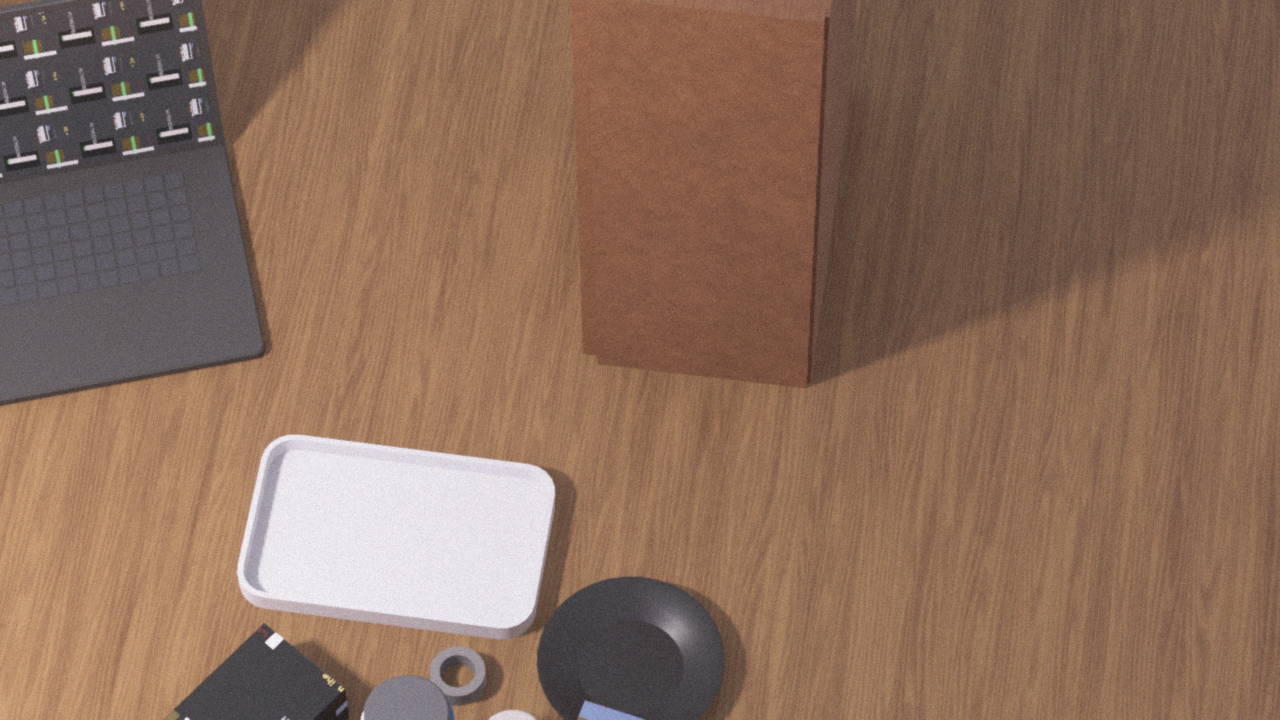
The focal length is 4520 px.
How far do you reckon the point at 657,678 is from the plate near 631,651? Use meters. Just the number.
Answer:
0.04
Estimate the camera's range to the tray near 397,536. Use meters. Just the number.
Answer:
4.07
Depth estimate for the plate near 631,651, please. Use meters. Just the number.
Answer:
4.00
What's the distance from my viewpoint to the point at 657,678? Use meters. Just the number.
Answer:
3.99
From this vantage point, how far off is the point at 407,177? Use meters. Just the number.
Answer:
4.27
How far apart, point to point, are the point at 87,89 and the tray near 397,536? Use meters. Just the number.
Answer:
0.52
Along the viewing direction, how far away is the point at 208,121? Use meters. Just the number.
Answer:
4.25
